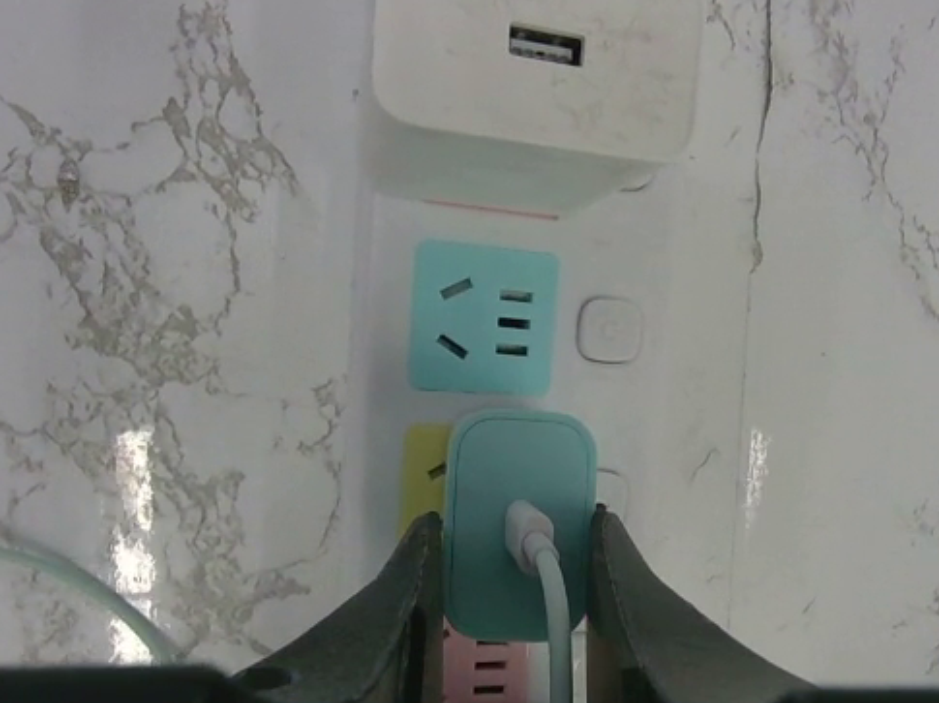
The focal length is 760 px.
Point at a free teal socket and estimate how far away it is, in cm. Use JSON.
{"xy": [483, 301], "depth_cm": 20.1}
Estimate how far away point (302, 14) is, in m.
0.19
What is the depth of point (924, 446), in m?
0.25
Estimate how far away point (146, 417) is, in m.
0.19
